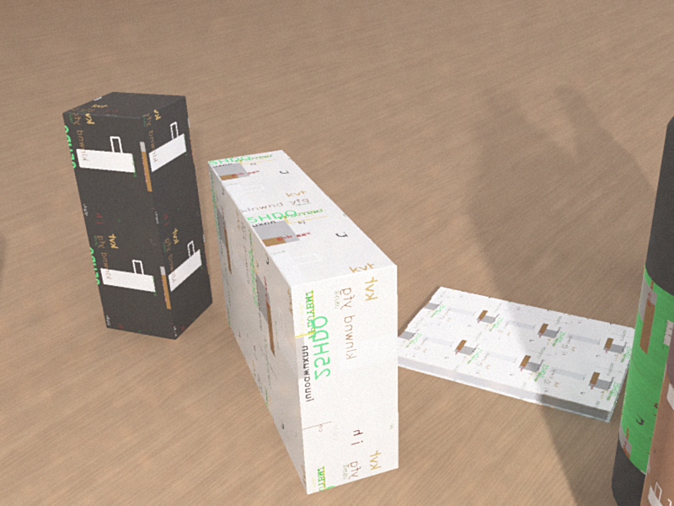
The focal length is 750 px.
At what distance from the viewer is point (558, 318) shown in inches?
25.01

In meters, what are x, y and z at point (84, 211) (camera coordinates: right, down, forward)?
(-0.209, -0.035, 0.620)

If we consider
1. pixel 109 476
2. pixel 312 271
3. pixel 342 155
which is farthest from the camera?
pixel 342 155

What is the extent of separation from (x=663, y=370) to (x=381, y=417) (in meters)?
0.17

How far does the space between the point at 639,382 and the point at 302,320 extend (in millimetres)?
190

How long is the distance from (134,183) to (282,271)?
21.7 centimetres

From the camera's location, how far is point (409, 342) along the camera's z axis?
61.1 centimetres

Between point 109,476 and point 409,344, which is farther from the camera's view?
point 409,344

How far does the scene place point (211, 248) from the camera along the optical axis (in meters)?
0.81

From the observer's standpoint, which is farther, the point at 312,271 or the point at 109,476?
the point at 109,476

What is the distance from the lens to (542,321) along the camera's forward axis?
632 mm

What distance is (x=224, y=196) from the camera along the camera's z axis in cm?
56.3

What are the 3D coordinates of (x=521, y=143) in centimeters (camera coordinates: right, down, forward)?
(26.8, -15.8, 108.7)

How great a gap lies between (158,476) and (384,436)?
0.15 m

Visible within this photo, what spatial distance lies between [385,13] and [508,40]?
0.55 m

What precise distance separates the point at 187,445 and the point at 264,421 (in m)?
0.06

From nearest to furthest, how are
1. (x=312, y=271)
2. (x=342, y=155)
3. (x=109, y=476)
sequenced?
(x=312, y=271)
(x=109, y=476)
(x=342, y=155)

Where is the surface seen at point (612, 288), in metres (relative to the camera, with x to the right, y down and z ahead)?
(0.257, 0.033, 0.697)

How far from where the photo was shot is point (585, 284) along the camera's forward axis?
0.71m

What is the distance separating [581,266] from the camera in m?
0.74

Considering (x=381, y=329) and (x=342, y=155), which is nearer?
(x=381, y=329)

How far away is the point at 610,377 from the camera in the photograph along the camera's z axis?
0.56 m

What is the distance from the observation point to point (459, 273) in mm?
737
